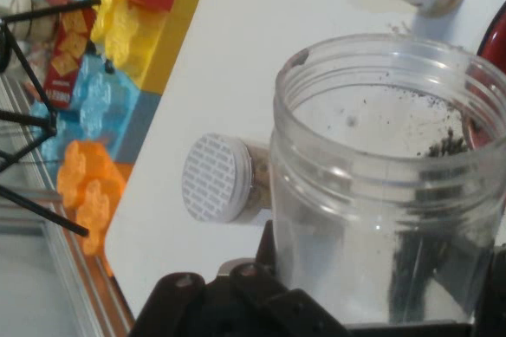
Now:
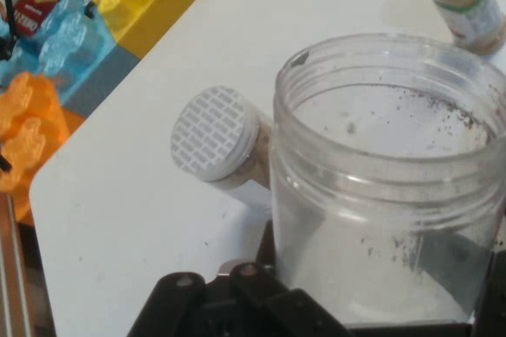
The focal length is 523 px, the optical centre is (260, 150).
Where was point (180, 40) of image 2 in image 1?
[183, 78]
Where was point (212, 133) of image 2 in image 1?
[213, 180]
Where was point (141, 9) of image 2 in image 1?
[150, 50]
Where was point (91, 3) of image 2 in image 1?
[107, 59]
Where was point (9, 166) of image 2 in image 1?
[87, 231]
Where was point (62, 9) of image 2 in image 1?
[85, 73]
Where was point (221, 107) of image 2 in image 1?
[213, 154]
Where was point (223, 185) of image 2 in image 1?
[241, 221]
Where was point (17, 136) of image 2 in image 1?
[85, 201]
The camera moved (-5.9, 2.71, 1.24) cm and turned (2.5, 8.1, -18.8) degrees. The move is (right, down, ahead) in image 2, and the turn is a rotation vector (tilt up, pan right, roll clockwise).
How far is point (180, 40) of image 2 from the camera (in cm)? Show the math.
Match in image 1: (183, 78)
Lens distortion: small
Corrected for the turn = (183, 78) rotated by (-2.5, -8.1, 18.8) degrees = (132, 65)
Parallax in x = 132 - 180 = -48 px
Pixels from centre = 132 - 260 = -128 px
Depth = (focal length * move right - pixels from centre * move ahead) / parallax = (523 * (-5.9) - (-128) * 1.24) / (-48) = (-3085.7 - (-158.72)) / (-48) = -2926.98 / (-48) = 61.0 cm
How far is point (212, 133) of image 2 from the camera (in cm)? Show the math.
Match in image 1: (213, 180)
Lens distortion: small
Corrected for the turn = (213, 180) rotated by (-2.5, -8.1, 18.8) degrees = (127, 174)
Parallax in x = 127 - 212 = -85 px
Pixels from centre = 127 - 260 = -133 px
Depth = (focal length * move right - pixels from centre * move ahead) / parallax = (523 * (-5.9) - (-133) * 1.24) / (-85) = (-3085.7 - (-164.92)) / (-85) = -2920.78 / (-85) = 34.4 cm
